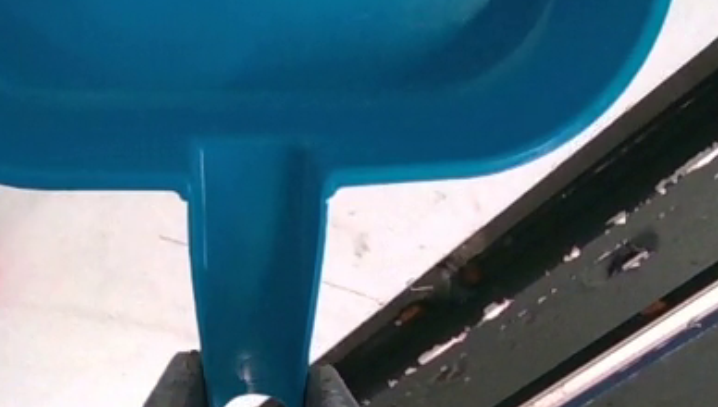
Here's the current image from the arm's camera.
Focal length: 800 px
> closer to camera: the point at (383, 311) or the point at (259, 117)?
the point at (259, 117)
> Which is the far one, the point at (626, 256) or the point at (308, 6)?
the point at (626, 256)
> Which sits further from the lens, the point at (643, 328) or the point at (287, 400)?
the point at (643, 328)
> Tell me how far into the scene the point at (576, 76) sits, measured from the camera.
approximately 12.3 centimetres
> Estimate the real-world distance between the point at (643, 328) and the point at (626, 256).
approximately 3.7 centimetres
